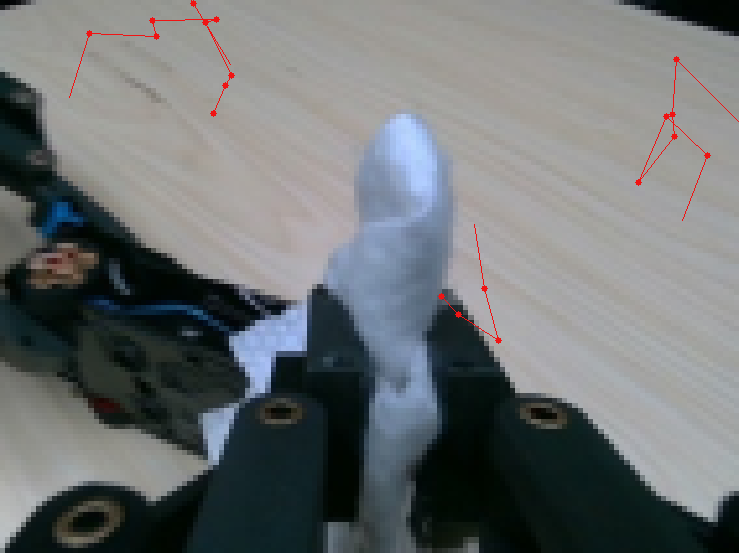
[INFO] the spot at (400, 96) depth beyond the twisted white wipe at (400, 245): 25.0 cm.
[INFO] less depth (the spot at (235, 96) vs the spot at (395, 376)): The spot at (395, 376).
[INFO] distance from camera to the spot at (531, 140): 30.9 cm.
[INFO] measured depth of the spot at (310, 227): 25.2 cm.
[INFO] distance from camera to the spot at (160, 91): 32.9 cm.
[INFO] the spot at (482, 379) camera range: 7.7 cm.
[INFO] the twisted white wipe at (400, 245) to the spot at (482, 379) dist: 2.3 cm.
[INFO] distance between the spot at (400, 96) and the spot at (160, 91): 14.4 cm.
